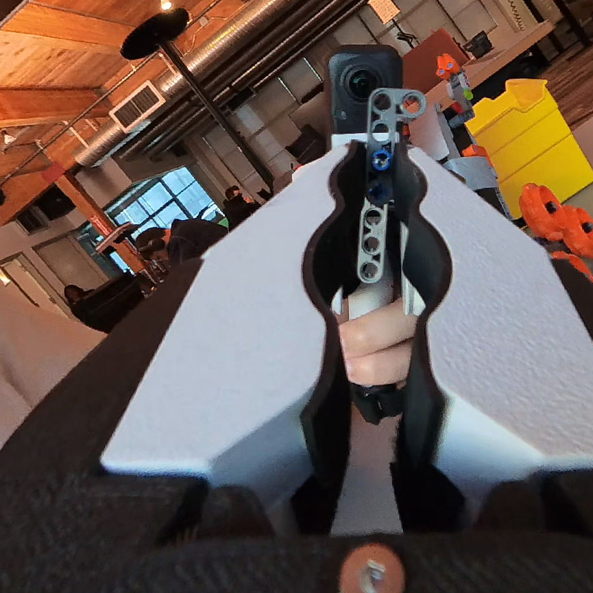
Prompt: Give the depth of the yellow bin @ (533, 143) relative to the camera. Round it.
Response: Roughly 44 cm.

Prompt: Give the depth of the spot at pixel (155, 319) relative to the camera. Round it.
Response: Roughly 9 cm.

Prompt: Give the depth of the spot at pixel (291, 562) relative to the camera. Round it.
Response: Roughly 6 cm.

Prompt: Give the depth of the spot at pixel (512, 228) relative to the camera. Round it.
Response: Roughly 10 cm.

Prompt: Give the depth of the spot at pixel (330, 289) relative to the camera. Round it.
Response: Roughly 11 cm.

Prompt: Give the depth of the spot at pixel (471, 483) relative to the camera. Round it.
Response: Roughly 7 cm.

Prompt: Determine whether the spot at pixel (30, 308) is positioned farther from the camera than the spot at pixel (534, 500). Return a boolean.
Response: True

